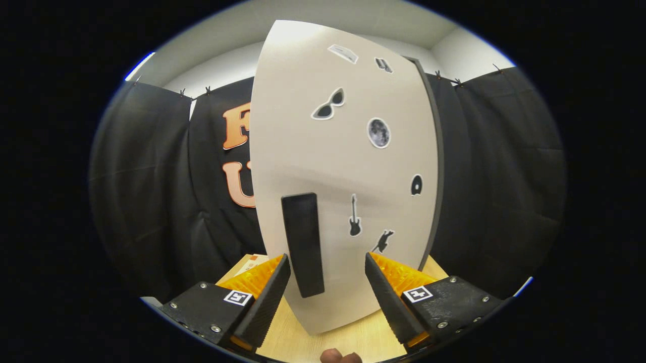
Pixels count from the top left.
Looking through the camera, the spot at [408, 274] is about 9 centimeters away.
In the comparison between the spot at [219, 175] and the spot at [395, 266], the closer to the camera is the spot at [395, 266].
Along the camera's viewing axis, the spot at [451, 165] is 78 centimeters out.
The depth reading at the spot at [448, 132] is 75 centimeters.
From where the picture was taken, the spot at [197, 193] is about 75 centimeters away.
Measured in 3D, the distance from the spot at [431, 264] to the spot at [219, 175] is 122 centimeters.
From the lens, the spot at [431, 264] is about 60 centimeters away.
